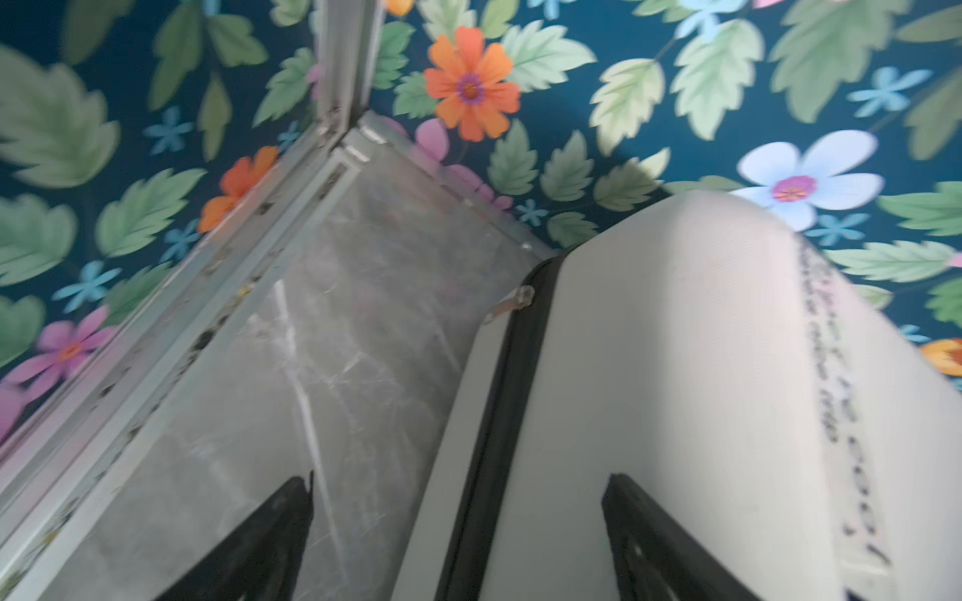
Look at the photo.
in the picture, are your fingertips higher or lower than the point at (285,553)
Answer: In the picture, the fingertips appear higher than the point at (285,553).
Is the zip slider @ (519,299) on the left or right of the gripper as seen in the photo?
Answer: Right, judging by the image.
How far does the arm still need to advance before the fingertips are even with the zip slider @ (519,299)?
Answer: I'd say 13.8 centimetres.
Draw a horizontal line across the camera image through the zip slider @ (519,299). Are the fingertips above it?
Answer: No.
